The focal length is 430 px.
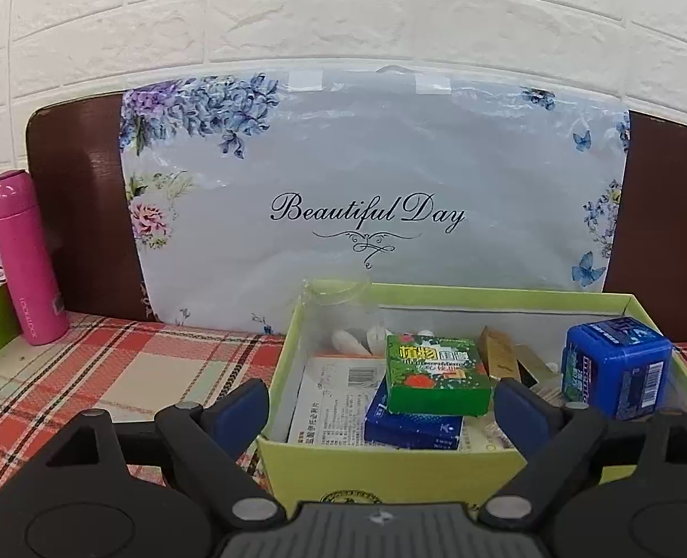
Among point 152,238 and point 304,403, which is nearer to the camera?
point 304,403

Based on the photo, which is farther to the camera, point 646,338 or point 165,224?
point 165,224

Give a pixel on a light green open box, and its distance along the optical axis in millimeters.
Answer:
[386, 472], 202 millimeters

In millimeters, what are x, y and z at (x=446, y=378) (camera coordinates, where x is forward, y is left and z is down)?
(244, -60, 59)

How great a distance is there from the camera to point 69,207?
16.61 inches

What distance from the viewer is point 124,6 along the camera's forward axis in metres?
0.338

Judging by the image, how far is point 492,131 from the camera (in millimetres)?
335

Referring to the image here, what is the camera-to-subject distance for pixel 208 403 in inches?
13.37

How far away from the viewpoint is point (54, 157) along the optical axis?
0.400 meters

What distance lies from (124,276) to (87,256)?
60 millimetres

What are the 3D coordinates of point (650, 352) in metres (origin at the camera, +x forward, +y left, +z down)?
(0.206, -0.182, 0.045)

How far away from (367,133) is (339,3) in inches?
4.94

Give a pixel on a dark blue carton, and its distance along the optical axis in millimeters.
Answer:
(416, 428), 234 millimeters

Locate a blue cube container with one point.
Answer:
(615,370)

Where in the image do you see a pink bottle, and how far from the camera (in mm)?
[27,257], 384 mm

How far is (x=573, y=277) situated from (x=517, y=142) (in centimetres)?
14.7

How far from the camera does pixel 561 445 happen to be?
75mm

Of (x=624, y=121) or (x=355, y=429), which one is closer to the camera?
(x=355, y=429)

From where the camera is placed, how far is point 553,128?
325 mm

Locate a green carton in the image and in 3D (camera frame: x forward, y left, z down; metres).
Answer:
[436, 377], at (0.246, -0.054, 0.058)

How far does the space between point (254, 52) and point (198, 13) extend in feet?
0.244

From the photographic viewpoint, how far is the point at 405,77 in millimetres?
332
